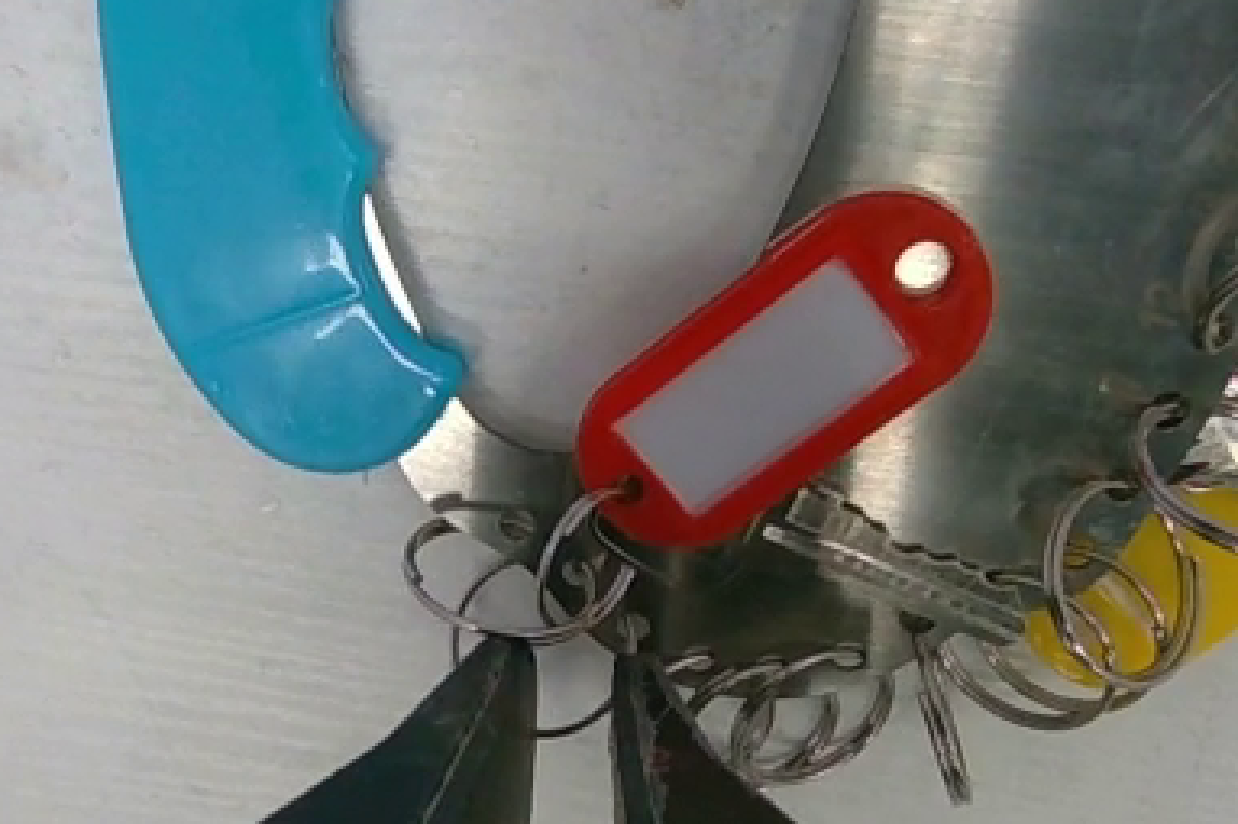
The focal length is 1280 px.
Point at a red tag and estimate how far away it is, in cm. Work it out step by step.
Pixel: (787, 369)
Edge pixels: (610, 495), (970, 232)
Apparent size = √((970 - 610)² + (495 - 232)²) = 446 px
Actual size ≈ 4.5 cm
Depth = focal length × actual size / apparent size = 1280 × 4.5 / 446 = 12.9 cm
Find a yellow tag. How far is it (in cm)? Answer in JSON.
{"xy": [1168, 586], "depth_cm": 14.7}
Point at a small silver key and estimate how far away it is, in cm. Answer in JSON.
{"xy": [893, 573], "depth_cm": 14.4}
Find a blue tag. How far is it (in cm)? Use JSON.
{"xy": [247, 127], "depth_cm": 13.1}
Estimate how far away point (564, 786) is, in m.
0.18
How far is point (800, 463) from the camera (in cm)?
13.2
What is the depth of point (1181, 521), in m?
0.14
